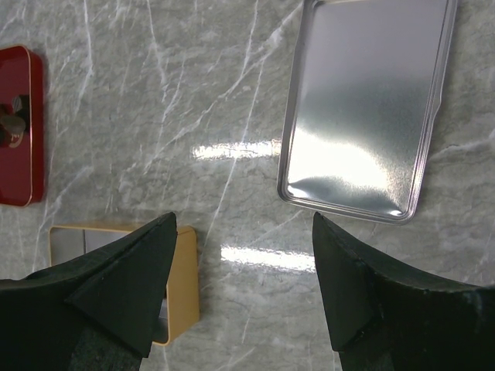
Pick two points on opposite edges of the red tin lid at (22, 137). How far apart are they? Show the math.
Actual size: about 24.4 cm
Edges: (22, 45), (22, 205)
Size in pixels = 205 - 45 = 160 px
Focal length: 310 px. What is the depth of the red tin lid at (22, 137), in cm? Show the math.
Distance from the camera = focal length * actual size / size in pixels = 310 * 24.4 / 160 = 47.3 cm
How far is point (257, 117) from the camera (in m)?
0.304
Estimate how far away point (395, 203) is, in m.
0.252
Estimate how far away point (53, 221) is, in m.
0.452
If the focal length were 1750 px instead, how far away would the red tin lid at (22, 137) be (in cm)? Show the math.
Distance from the camera = focal length * actual size / size in pixels = 1750 * 24.4 / 160 = 266.9 cm
